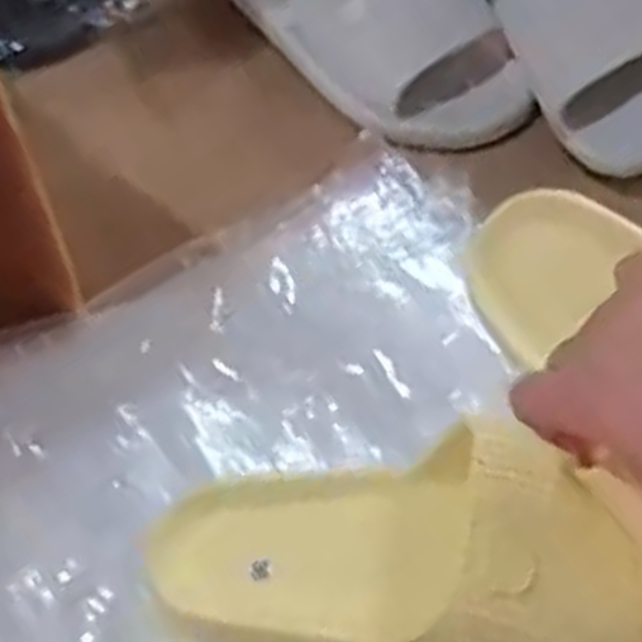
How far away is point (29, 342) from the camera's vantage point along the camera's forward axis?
55.4 centimetres

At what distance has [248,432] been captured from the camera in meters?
0.54

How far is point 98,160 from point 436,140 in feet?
0.67

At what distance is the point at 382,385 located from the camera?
54.9 cm

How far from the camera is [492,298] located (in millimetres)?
505

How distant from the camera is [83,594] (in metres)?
0.49

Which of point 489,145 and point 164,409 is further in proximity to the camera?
point 489,145

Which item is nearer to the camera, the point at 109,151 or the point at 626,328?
the point at 626,328

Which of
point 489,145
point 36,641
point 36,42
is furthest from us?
point 36,42

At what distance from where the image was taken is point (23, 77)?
0.76m

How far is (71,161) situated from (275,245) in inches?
6.81

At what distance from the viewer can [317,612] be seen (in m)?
0.48

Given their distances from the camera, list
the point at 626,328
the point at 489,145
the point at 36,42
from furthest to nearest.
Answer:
the point at 36,42 > the point at 489,145 > the point at 626,328

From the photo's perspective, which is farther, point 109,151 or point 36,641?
point 109,151

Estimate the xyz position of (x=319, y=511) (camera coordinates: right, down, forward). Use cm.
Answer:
(0.0, 8.1, 49.2)

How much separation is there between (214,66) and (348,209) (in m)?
0.21

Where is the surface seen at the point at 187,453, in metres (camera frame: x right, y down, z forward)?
(-0.061, 0.061, 0.538)

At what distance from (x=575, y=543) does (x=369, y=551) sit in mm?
88

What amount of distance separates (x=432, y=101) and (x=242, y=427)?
0.814 ft

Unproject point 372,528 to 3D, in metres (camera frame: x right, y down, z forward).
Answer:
(0.022, 0.088, 0.486)

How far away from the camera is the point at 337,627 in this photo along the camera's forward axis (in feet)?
1.55

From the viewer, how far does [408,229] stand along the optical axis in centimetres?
58.1

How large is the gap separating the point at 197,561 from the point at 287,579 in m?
0.04
